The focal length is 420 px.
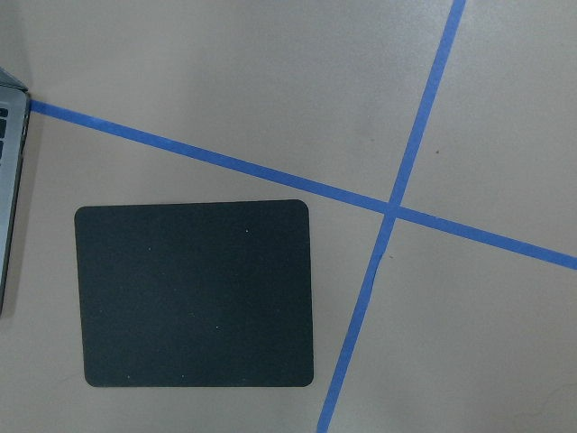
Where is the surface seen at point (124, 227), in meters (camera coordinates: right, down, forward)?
(-0.145, 0.011, 0.367)

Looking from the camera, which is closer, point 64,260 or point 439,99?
point 439,99

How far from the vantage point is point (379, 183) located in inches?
13.82

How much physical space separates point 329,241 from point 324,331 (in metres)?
0.079

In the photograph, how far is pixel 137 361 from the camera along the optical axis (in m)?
0.375

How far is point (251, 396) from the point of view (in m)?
0.371

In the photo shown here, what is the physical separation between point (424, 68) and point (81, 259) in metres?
0.338

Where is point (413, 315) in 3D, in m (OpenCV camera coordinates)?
(0.107, 0.086, 0.357)

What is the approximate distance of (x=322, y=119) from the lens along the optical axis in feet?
1.149

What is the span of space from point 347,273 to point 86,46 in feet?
0.980

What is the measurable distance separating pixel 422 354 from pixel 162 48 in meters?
0.344

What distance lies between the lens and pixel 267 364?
36.7cm

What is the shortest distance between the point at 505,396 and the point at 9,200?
46.3 centimetres

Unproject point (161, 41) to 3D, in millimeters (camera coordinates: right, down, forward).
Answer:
(-108, -147, 354)

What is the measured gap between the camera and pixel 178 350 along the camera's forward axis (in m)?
0.372

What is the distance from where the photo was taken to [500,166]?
0.343 metres

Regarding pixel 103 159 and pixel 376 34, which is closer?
pixel 376 34

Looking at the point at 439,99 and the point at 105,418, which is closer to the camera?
the point at 439,99

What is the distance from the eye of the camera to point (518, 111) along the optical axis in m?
0.339

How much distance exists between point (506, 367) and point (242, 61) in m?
0.344

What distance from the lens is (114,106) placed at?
36.0cm
